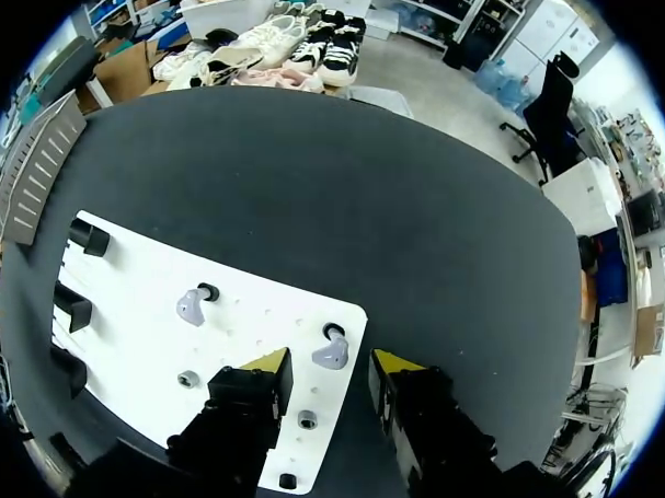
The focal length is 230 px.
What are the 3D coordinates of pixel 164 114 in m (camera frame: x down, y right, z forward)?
(-0.155, -0.185, 0.175)

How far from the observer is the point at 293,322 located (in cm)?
13.4

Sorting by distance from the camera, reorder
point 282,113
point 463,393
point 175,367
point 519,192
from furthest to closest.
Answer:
point 519,192, point 282,113, point 463,393, point 175,367

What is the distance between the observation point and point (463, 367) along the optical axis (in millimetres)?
146

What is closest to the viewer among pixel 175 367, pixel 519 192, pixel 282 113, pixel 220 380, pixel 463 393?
pixel 220 380

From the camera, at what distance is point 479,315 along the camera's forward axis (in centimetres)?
15.9

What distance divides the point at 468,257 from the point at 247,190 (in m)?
0.185

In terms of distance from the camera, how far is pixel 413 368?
3.79 inches

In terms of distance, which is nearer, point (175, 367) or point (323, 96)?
point (175, 367)

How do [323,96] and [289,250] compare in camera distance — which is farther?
[323,96]

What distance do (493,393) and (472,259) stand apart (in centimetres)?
12.9

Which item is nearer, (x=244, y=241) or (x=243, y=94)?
(x=244, y=241)

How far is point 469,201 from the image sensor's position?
0.616 ft

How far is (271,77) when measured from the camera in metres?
0.420

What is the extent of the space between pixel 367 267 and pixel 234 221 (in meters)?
0.099

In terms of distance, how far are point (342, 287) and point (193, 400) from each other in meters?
0.132

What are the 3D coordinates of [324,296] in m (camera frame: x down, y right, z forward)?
(0.031, -0.005, 0.148)

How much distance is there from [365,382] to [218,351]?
9.8 cm

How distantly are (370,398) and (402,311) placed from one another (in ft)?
0.217

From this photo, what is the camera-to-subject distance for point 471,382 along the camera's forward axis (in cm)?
14.3

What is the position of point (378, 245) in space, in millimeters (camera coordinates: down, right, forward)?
(-3, 33, 162)

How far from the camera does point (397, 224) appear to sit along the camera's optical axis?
0.554ft

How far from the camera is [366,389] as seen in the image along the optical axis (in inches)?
5.28
